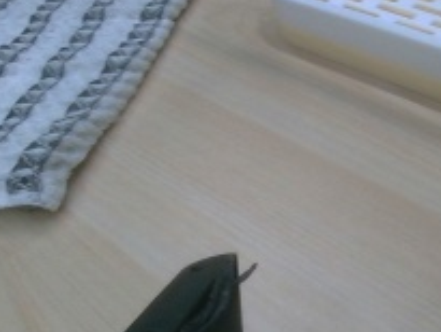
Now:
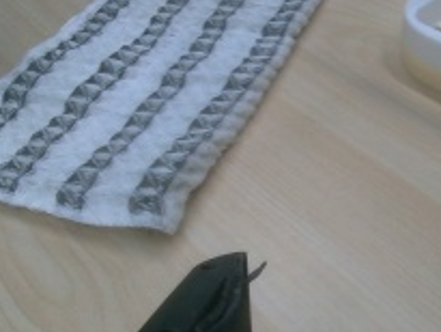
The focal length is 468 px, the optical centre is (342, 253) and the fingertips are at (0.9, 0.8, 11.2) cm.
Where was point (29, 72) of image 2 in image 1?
out of view
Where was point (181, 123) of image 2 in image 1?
[60, 109]
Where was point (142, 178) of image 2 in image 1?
[18, 160]
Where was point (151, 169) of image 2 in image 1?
[26, 151]
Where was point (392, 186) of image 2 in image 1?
[268, 142]
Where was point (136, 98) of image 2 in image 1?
[16, 92]
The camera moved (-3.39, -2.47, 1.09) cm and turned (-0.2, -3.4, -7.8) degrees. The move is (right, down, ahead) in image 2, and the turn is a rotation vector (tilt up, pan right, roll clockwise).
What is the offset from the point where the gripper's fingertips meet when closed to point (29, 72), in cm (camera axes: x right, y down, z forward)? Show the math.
Same point in image 1: out of view, so can't triangulate
Depth by eye ≈ 23.1 cm
Right of the camera ≈ -15.6 cm
Down from the camera ≈ -9.1 cm
Offset = (right, down, depth) - fingertips = (-15.6, -9.1, 23.1) - (0.9, 0.8, 11.2) = (-16.5, -9.9, 11.9) cm
Would the fingertips close on that exact spot? no
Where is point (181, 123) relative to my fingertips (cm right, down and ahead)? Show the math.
Same point in image 1: (60, 109)
Lens distortion: small
With the camera's turn undone = (60, 109) rotated by (0.2, 3.4, 7.8) degrees = (117, 78)
Parallax in x = 117 - 181 = -64 px
Pixels from centre = 117 - 342 = -225 px
Depth = (focal length × move right - pixels from centre × move ahead) / parallax = (468 × (-3.39) - (-225) × 1.09) / (-64) = (-1586.52 - (-245.25)) / (-64) = -1341.27 / (-64) = 21.0 cm
Right of the camera = (x - centre x) × depth / focal length = (181 - 342) × 21.0 / 468 = -7.2 cm
Down from the camera = (y - centre y) × depth / focal length = (123 - 253) × 21.0 / 468 = -5.8 cm
Offset = (right, down, depth) - fingertips = (-7.2, -5.8, 21.0) - (0.9, 0.8, 11.2) = (-8.1, -6.6, 9.8) cm
Would the fingertips close on that exact spot? no
